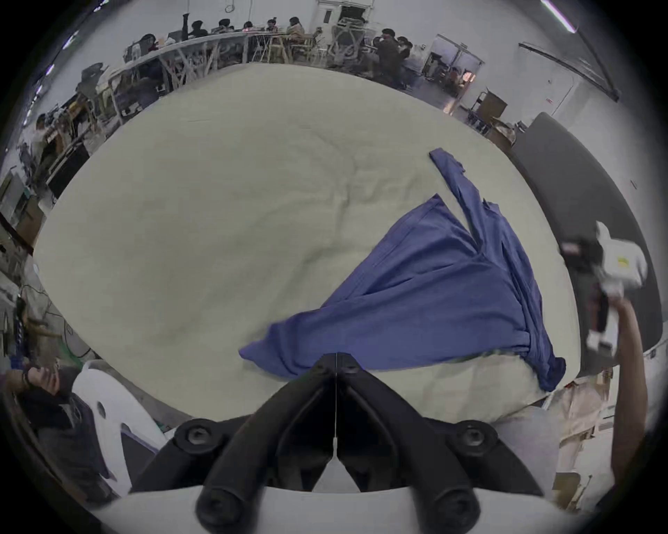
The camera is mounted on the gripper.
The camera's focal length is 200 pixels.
### In three-dimensional space, how far apart are the spot at pixel (189,190) and the spot at pixel (483,391)?
a. 839 millimetres
b. 551 millimetres
b

### Camera-to-spot at pixel (272,249) range?
a. 78 millimetres
b. 134 millimetres
c. 46 millimetres
d. 230 millimetres
d

### Check which of the spot at pixel (282,296) and the spot at pixel (421,260) is farther from the camera.
a. the spot at pixel (282,296)
b. the spot at pixel (421,260)
b

### From where the camera stands, is the spot at pixel (483,391) or the spot at pixel (426,184) closer?
a. the spot at pixel (426,184)
b. the spot at pixel (483,391)
b

### Can you tell how far the spot at pixel (189,190) is from the camera?
a. 42 millimetres
b. 134 millimetres
c. 75 millimetres
d. 241 millimetres
d

### please estimate depth for the spot at pixel (186,293)
a. 184 millimetres
b. 120 millimetres
a

### How long would a straight line from the spot at pixel (426,184) to the spot at pixel (421,260) be?
a. 205 millimetres
b. 388 millimetres
c. 109 millimetres
d. 732 millimetres
a

